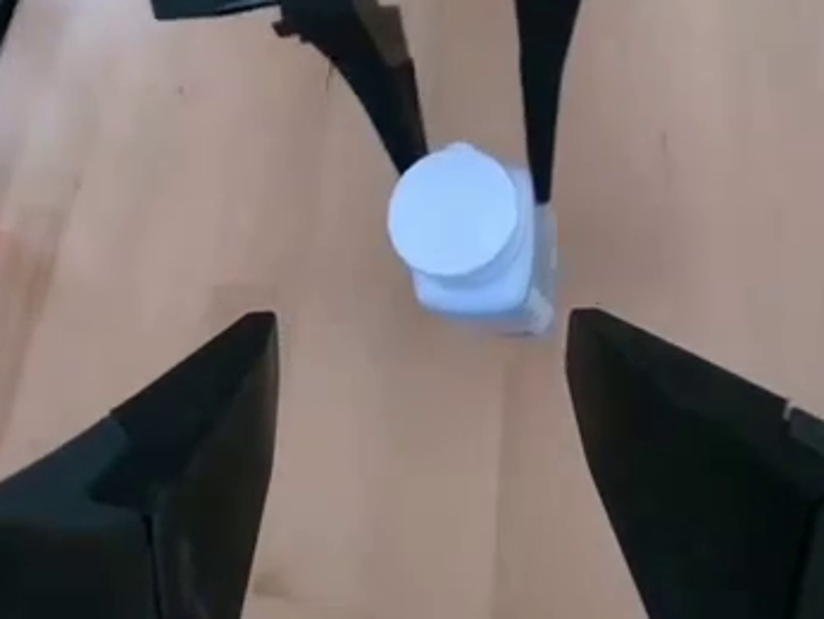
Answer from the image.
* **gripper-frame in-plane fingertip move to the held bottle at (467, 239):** 0.019 meters right / 0.027 meters down
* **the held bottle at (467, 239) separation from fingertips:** 0.112 meters
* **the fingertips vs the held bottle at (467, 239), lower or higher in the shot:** lower
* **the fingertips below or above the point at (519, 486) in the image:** above
